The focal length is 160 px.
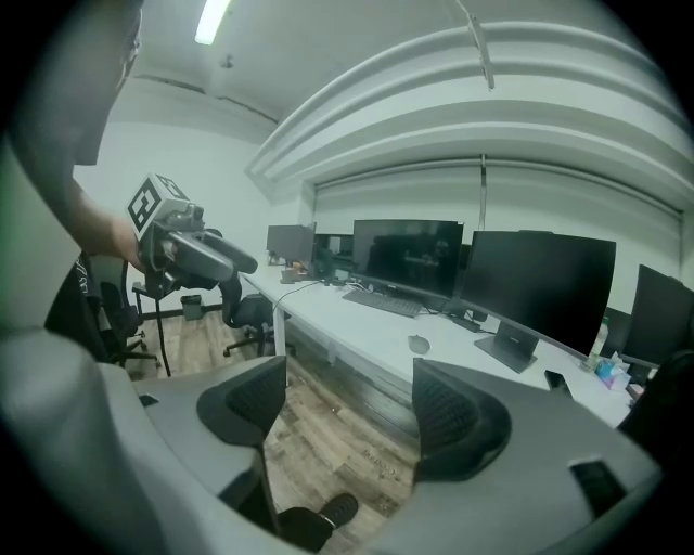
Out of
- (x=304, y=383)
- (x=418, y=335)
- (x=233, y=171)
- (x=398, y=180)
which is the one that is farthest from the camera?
(x=233, y=171)

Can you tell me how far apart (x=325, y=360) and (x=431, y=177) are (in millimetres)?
1781

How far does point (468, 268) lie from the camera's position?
62.2 centimetres

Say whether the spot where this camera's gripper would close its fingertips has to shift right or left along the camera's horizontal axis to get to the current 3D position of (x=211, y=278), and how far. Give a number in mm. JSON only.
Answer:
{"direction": "left", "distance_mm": 150}

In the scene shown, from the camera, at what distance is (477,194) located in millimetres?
850

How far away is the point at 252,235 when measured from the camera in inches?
85.78

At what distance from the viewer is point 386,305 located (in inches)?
32.01

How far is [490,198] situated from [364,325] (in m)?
1.113

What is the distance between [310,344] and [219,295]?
155.6 centimetres

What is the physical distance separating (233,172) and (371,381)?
9.872 ft

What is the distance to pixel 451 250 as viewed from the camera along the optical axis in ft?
2.151

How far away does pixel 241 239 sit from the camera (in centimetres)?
207.5

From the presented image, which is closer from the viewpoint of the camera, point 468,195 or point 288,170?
point 468,195

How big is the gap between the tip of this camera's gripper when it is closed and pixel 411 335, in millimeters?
524

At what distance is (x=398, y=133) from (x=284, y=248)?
1486mm

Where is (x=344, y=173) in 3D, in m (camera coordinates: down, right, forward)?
(-1.072, -0.038, 1.526)

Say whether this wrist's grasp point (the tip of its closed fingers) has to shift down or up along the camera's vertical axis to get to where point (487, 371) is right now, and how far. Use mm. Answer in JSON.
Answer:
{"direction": "down", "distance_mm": 226}

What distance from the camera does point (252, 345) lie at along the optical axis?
4.751 ft

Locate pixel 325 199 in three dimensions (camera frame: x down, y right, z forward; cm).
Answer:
(-92.4, -26.3, 183.0)

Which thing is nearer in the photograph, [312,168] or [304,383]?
[304,383]

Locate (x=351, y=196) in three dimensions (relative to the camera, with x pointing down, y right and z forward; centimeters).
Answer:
(-82.8, 4.0, 157.3)

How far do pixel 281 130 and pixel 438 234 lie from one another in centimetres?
156.1

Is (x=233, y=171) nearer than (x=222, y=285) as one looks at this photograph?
No

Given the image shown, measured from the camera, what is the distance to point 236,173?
72.46 inches

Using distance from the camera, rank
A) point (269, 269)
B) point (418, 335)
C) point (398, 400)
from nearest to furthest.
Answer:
point (418, 335), point (398, 400), point (269, 269)

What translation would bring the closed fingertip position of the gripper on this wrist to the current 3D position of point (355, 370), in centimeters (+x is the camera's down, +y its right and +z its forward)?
(76.0, 7.0, 121.7)

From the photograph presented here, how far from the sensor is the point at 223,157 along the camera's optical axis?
1.643 metres
